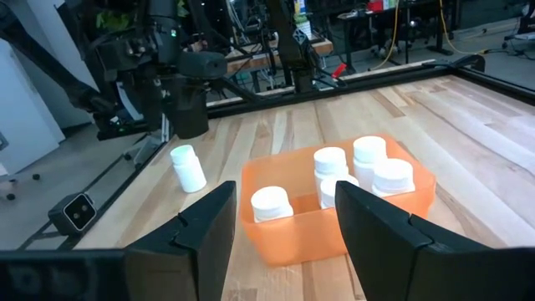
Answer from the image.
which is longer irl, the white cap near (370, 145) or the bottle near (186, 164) bottle
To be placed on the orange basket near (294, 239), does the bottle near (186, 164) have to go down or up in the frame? down
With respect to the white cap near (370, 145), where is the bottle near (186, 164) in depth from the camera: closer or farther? farther
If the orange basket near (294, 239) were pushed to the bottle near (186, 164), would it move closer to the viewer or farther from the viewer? farther
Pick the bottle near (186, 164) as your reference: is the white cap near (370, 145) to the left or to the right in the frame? right
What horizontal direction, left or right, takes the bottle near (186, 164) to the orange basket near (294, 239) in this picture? right
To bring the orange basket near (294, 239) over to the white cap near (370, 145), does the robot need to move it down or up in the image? up
